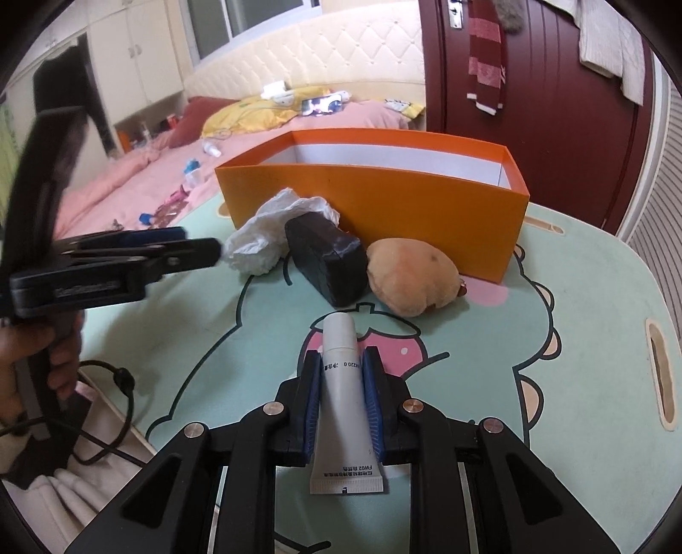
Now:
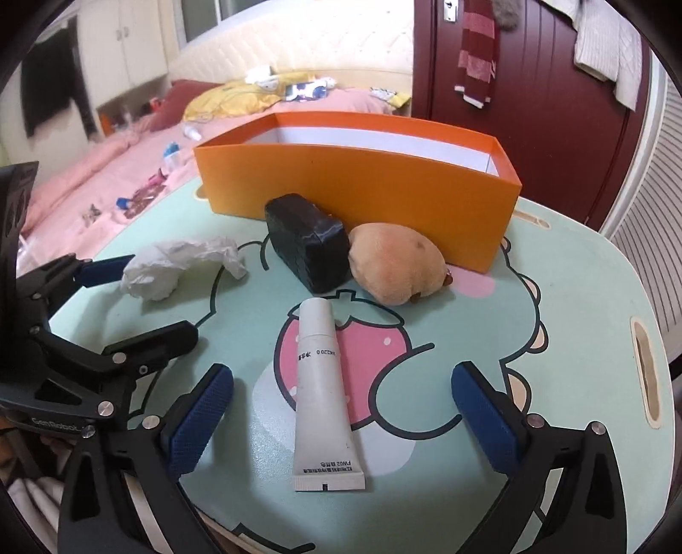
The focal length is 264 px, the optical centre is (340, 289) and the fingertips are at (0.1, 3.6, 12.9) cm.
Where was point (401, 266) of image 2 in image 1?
[416, 278]
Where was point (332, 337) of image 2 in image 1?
[354, 349]
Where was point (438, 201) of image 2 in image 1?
[451, 216]
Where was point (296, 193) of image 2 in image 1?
[316, 212]
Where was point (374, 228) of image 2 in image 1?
[390, 243]
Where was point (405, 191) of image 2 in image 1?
[419, 207]
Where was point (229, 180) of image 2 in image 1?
[250, 198]
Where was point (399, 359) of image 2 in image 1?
[415, 367]
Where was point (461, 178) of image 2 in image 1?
[471, 192]
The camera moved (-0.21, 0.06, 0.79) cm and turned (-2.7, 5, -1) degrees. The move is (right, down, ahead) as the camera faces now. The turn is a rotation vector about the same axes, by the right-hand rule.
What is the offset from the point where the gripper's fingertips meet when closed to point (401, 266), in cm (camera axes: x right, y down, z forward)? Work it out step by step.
Match in image 1: (416, 278)
Lens distortion: small
With the camera's turn undone = (416, 278) rotated by (2.7, -5, 1) degrees = (392, 267)
Disparity in x = 392 - 401 = -9 px, too small to triangulate
Estimated depth ≈ 12.3 cm
Right of the camera = (x - centre x) × depth / focal length = (401 - 340) × 12.3 / 264 = 2.8 cm
Down from the camera = (y - centre y) × depth / focal length = (266 - 289) × 12.3 / 264 = -1.1 cm
Offset = (right, down, depth) - fingertips = (2.8, -1.1, 12.3) - (0.1, 3.6, 12.9) = (2.7, -4.7, -0.6) cm
Between the fingers? no
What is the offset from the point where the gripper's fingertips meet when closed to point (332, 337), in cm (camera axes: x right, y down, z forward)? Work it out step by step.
Match in image 1: (354, 349)
Lens distortion: small
With the camera's turn undone = (354, 349) rotated by (2.7, -5, 1) degrees = (330, 336)
Disparity in x = 330 - 332 = -2 px, too small to triangulate
Estimated depth ≈ 12.2 cm
Right of the camera = (x - centre x) × depth / focal length = (332 - 340) × 12.2 / 264 = -0.4 cm
Down from the camera = (y - centre y) × depth / focal length = (337 - 289) × 12.2 / 264 = 2.2 cm
Offset = (right, down, depth) - fingertips = (-0.4, 2.2, 12.2) - (0.1, 3.6, 12.9) = (-0.5, -1.4, -0.7) cm
Between the fingers? maybe
